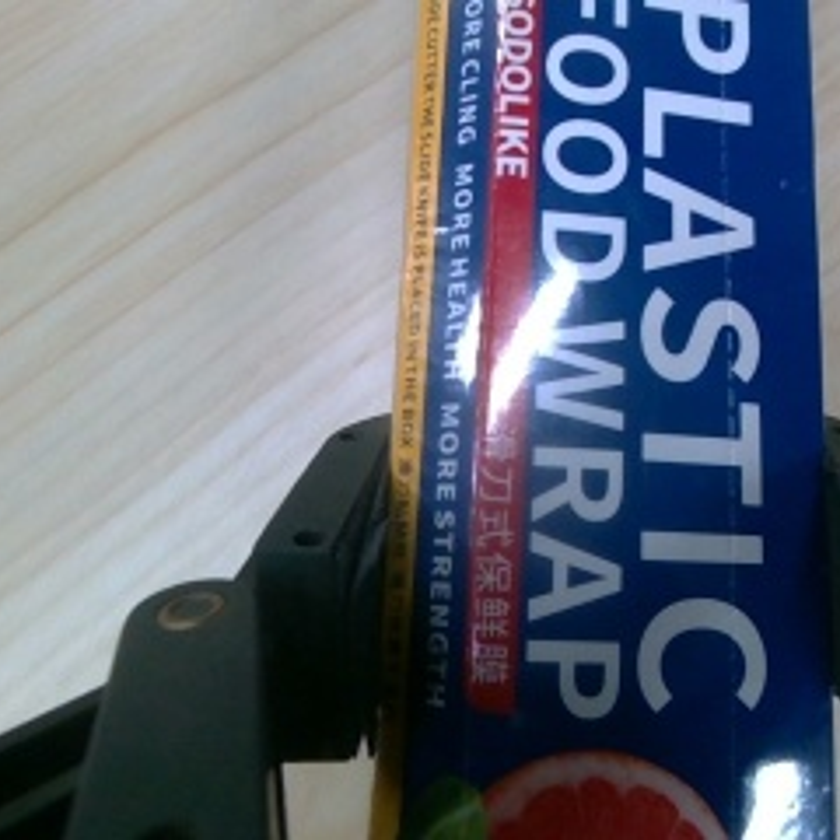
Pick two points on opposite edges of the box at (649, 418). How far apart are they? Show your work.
Real size: about 5.0 cm
Opposite edges: (393, 418), (820, 418)
Size in the image = 820 - 393 = 427 px
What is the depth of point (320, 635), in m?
0.071
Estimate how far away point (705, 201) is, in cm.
9.4
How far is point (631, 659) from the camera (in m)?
0.081
